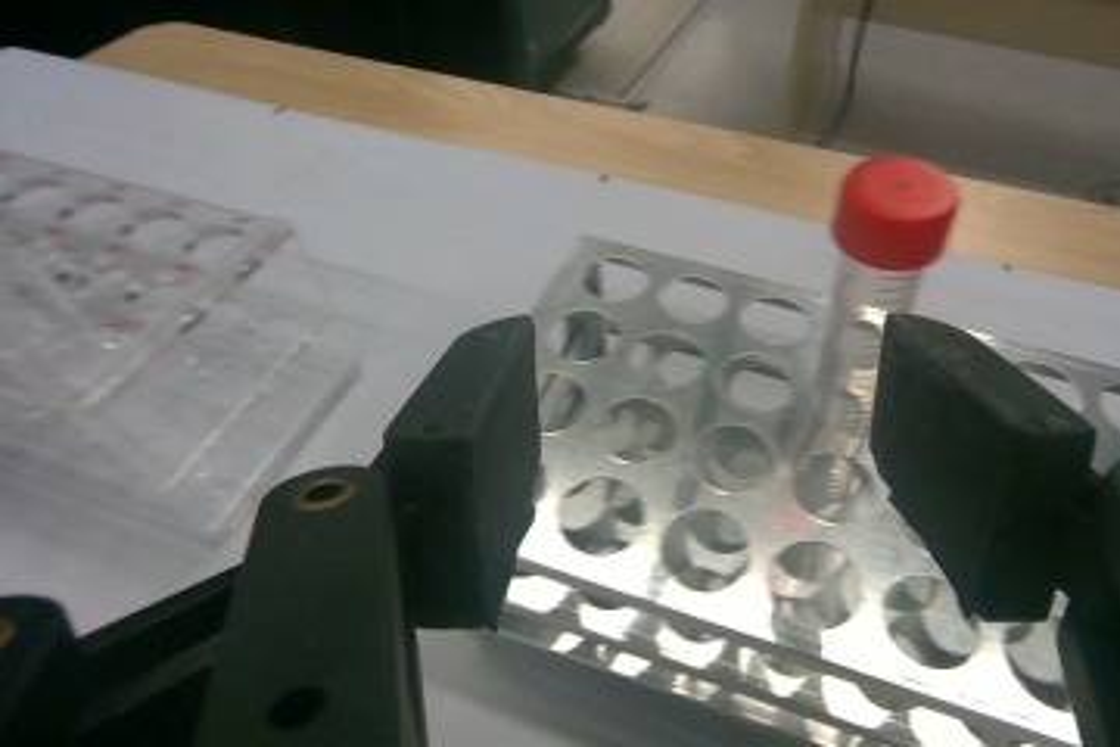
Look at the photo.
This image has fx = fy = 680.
The picture puts the red cap near (900,194) at a depth of 11.9 cm.
The red cap near (900,194) is roughly 1.9 cm across.
